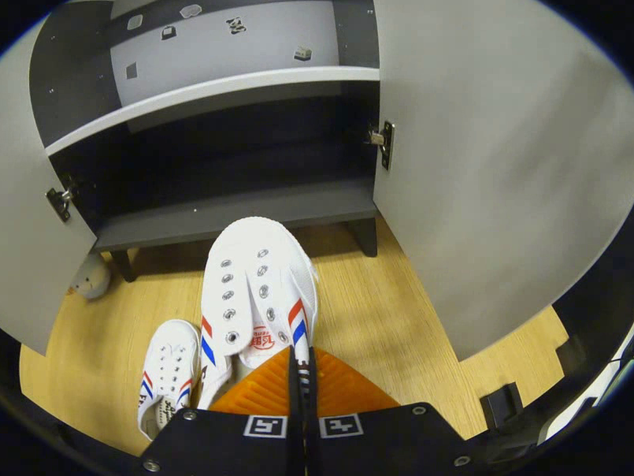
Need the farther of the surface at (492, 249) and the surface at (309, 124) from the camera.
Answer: The surface at (309, 124)
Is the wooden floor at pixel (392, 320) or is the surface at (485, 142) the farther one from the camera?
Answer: The wooden floor at pixel (392, 320)
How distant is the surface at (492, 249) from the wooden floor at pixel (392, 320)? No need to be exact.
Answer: ~9 inches
